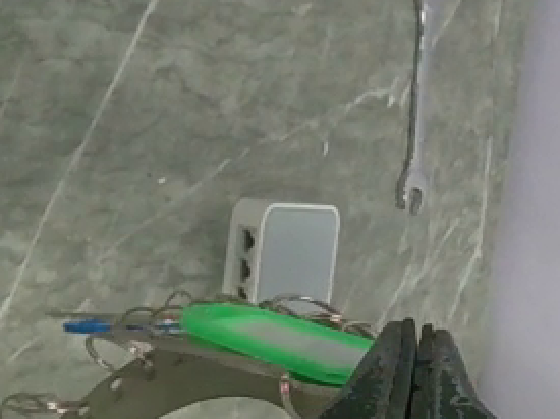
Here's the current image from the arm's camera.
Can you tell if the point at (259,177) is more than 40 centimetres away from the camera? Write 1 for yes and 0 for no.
1

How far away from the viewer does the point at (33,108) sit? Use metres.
Approx. 0.390 metres

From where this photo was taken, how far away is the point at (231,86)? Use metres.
Approx. 0.475 metres

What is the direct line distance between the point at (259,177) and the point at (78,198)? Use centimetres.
Approx. 11.8 centimetres

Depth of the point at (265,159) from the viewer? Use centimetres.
Approx. 50.3 centimetres

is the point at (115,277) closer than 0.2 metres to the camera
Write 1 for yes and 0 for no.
0

